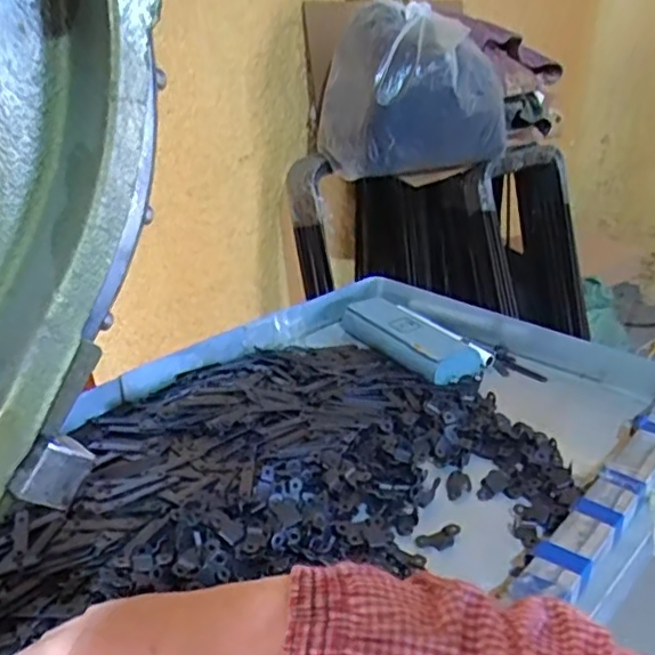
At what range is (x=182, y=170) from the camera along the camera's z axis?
1.411 meters

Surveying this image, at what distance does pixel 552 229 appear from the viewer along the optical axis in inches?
71.40

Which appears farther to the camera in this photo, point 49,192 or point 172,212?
point 172,212

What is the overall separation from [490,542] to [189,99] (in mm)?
1130

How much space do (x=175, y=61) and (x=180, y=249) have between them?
14.81 inches

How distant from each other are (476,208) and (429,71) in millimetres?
376

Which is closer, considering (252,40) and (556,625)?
(556,625)

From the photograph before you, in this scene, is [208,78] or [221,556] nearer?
[221,556]

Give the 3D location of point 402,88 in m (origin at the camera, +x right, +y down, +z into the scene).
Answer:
(0.142, -0.454, 1.315)

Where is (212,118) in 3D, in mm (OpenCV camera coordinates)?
(-234, -426, 1413)

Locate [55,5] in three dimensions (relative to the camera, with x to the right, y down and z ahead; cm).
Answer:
(-8.7, -10.3, 22.1)

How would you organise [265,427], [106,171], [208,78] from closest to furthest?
[106,171]
[265,427]
[208,78]

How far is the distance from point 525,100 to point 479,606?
4.927 feet

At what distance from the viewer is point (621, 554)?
1.488 ft

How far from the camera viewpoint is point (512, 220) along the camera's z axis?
185.4cm

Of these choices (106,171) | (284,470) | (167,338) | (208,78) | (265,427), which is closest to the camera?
(106,171)

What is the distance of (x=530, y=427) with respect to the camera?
0.584 meters

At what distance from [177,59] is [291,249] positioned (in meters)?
0.510

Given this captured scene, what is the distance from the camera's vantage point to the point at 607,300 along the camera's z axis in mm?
1956

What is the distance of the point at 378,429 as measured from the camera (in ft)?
1.872

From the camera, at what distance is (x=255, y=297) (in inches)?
66.93

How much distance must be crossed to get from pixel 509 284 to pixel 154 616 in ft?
5.320

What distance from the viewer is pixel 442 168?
4.882 feet
